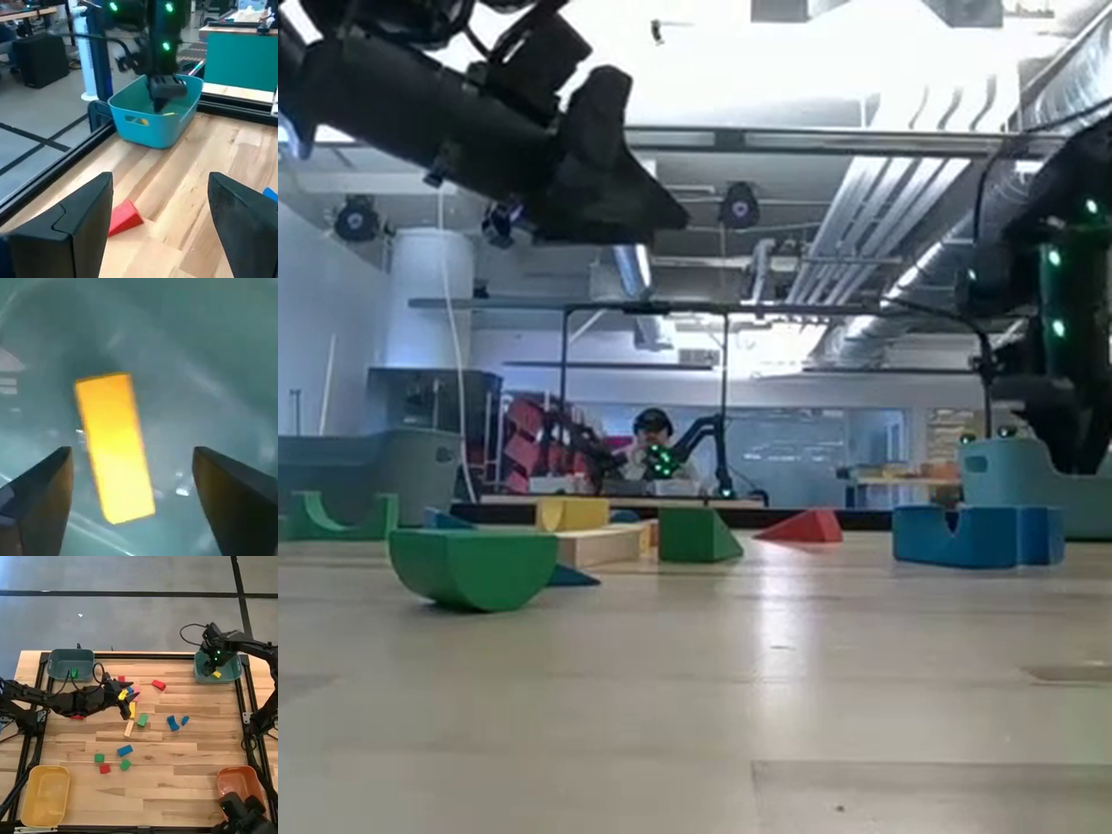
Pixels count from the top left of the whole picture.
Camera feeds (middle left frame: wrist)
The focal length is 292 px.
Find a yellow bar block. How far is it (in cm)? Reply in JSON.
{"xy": [116, 448], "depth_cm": 13.9}
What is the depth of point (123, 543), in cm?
17.2
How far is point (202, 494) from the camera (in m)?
0.098
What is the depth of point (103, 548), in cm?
16.7
